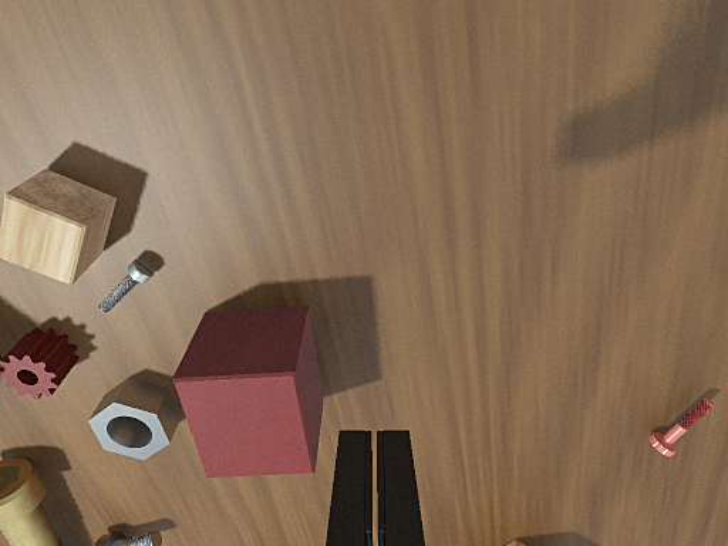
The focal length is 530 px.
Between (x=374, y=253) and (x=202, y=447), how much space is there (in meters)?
0.101

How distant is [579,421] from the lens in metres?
0.255

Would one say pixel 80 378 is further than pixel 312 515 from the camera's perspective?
No

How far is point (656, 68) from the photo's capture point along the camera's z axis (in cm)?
17.4

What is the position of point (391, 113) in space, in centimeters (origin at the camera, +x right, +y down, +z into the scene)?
(1.0, -5.5, 18.3)

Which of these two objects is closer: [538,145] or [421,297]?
[538,145]

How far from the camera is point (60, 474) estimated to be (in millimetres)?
280

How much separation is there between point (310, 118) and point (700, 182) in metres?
0.144

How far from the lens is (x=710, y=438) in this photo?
0.851 feet

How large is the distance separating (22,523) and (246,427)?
0.520ft

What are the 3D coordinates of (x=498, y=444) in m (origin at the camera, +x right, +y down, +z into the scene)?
(0.067, 0.086, 0.264)

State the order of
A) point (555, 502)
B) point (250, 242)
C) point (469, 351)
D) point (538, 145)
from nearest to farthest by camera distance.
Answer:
1. point (538, 145)
2. point (250, 242)
3. point (469, 351)
4. point (555, 502)

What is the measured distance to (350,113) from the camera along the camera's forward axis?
0.183 m

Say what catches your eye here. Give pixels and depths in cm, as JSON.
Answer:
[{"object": "bolt", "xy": [124, 287], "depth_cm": 21.2}, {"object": "cube", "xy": [54, 225], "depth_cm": 17.8}, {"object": "nut", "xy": [130, 430], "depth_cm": 25.2}, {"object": "block", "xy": [253, 391], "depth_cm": 19.0}, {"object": "gear", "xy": [39, 363], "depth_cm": 21.7}]

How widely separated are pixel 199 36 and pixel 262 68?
0.022 m

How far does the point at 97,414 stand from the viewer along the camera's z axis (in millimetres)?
234

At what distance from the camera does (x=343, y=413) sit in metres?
0.255

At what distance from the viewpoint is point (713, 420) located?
0.253m
